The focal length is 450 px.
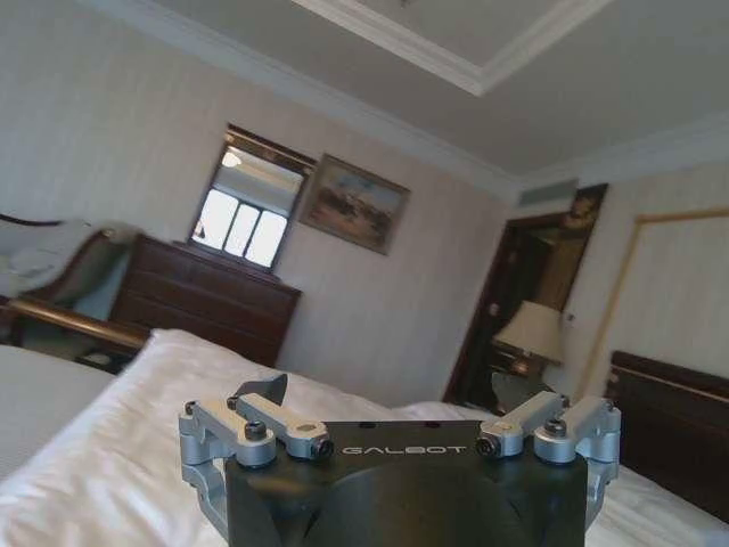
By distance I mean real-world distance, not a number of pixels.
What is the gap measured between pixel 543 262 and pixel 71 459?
3.748 metres

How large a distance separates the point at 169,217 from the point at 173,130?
662 mm

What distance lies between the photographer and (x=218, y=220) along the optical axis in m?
3.510

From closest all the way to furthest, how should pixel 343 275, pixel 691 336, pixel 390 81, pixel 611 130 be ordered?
pixel 691 336 → pixel 611 130 → pixel 390 81 → pixel 343 275

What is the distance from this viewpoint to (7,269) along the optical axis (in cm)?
266.3

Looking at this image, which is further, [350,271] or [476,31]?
[350,271]

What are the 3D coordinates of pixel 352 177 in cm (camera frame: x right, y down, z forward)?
(-12.3, -86.4, 376.4)

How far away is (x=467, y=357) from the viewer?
3.965 metres

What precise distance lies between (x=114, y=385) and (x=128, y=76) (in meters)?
3.063

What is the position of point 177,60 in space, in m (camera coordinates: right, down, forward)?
(-1.448, -1.674, 3.396)

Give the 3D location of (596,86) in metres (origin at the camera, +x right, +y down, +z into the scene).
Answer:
(1.260, -1.071, 2.456)

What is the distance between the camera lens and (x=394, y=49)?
278.3 cm

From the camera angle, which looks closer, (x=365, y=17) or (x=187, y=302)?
(x=365, y=17)

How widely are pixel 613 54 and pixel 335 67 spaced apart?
184.9 centimetres

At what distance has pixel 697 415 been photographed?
1.887 metres

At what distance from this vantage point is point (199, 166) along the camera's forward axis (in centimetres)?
347.3

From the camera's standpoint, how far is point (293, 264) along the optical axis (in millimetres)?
3687

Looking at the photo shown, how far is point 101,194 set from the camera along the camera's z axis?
3.317 meters

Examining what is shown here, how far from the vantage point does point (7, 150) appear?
3.159 meters

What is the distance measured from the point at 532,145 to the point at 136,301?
305.5 cm

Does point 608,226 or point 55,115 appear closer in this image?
point 608,226

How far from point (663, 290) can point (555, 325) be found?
1.977ft

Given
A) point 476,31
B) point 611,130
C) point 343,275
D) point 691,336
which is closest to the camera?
point 691,336
